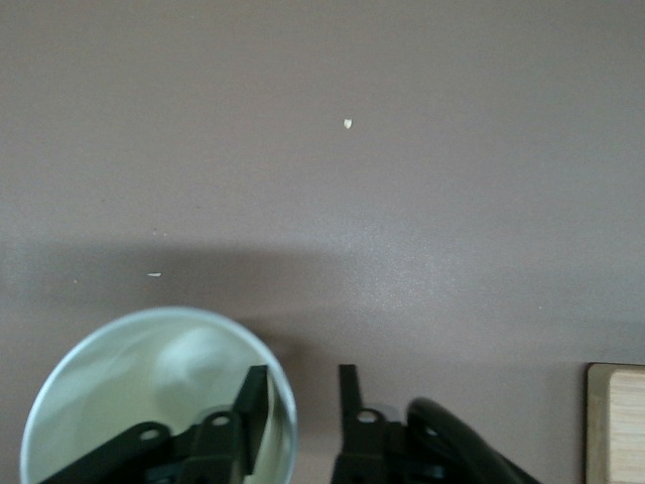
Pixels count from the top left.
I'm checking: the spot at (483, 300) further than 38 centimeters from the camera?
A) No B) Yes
A) No
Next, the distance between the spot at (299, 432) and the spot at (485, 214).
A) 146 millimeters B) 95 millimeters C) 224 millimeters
A) 146 millimeters
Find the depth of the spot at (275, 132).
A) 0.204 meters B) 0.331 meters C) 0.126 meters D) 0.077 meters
A) 0.204 meters
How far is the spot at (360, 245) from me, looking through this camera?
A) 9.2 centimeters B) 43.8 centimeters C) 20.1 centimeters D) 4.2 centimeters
C) 20.1 centimeters
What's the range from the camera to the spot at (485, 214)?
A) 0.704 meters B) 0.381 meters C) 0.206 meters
C) 0.206 meters
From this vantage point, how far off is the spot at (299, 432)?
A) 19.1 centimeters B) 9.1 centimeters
A) 19.1 centimeters
